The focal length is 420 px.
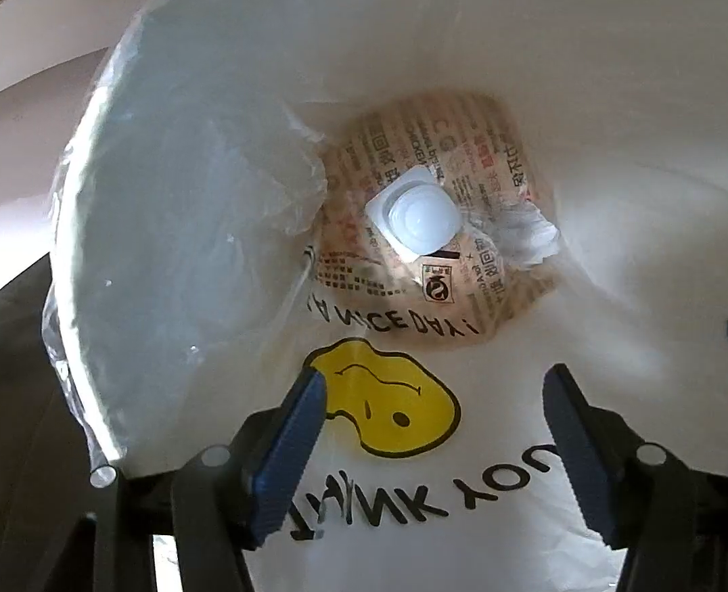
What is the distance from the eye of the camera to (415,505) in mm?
185

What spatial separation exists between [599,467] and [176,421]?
0.10 meters

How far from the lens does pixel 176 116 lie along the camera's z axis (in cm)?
7.5

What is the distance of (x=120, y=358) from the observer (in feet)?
0.27

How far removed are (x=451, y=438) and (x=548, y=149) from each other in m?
0.21

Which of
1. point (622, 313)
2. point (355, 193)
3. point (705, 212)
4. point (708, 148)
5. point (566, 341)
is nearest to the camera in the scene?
point (708, 148)

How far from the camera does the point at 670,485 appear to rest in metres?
0.06

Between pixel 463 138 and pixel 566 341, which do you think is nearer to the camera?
pixel 566 341

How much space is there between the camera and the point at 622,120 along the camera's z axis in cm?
16.9

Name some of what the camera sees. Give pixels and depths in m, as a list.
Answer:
- white yogurt cup (422, 221): 0.283 m
- round white trash bin (671, 45): 0.095 m
- tan printed wrapper (488, 160): 0.321 m
- crumpled paper ball (532, 236): 0.314 m
- white bag (434, 532): 0.171 m

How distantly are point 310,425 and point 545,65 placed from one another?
193mm

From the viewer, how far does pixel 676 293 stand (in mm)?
180

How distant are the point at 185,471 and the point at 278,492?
0.069ft

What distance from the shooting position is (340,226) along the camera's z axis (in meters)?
0.33

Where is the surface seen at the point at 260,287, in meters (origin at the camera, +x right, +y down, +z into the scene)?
(-0.045, -0.003, 0.175)

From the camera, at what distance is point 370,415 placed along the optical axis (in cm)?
22.4

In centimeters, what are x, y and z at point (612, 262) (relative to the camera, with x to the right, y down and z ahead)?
(16.4, -2.1, 23.9)

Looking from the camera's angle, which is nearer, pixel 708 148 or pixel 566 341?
pixel 708 148
